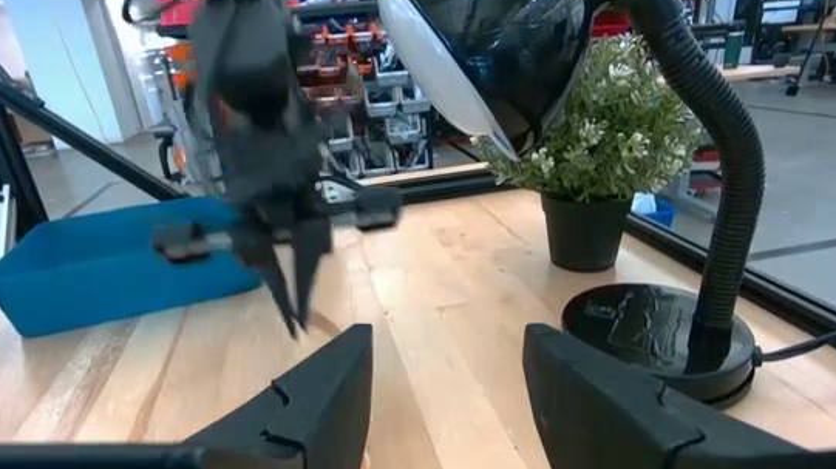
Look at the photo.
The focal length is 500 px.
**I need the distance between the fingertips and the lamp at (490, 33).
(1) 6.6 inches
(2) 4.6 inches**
(1)

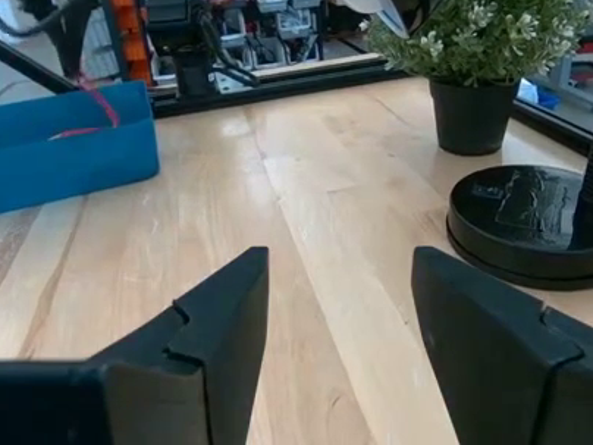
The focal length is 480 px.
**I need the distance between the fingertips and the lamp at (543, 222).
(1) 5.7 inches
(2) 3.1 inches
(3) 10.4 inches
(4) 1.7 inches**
(3)

